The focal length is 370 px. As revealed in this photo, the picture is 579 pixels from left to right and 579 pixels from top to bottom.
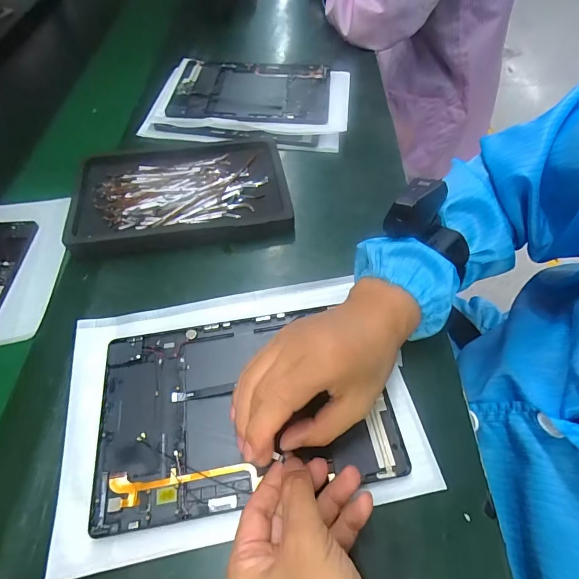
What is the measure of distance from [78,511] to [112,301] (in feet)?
0.59

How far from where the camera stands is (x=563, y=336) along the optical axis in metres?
0.32

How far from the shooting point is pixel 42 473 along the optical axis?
0.28 m

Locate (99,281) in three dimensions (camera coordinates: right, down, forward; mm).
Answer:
(-194, -8, 380)

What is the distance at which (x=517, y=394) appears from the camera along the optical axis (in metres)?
0.30

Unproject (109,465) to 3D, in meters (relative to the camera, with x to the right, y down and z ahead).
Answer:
(-0.138, 0.135, 0.285)

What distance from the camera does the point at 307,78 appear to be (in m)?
0.60

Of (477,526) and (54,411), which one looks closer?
(477,526)

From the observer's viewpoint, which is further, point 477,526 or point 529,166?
point 529,166

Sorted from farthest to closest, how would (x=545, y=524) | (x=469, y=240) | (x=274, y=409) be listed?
(x=469, y=240) > (x=545, y=524) > (x=274, y=409)

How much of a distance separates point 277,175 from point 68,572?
42.2 centimetres

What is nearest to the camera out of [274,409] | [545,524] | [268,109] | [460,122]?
[274,409]

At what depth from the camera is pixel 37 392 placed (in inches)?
12.62

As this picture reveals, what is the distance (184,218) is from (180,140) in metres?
0.16

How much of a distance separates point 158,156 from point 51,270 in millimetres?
194

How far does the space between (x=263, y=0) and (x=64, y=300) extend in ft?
2.57

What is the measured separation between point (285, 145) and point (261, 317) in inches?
10.77

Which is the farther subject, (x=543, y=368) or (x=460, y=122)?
(x=460, y=122)

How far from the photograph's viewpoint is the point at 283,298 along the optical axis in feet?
1.21

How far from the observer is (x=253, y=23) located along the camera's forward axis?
834 millimetres

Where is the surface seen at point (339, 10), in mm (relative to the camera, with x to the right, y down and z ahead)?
(94, -527, 703)

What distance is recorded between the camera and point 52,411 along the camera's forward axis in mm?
309

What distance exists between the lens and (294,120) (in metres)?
0.54
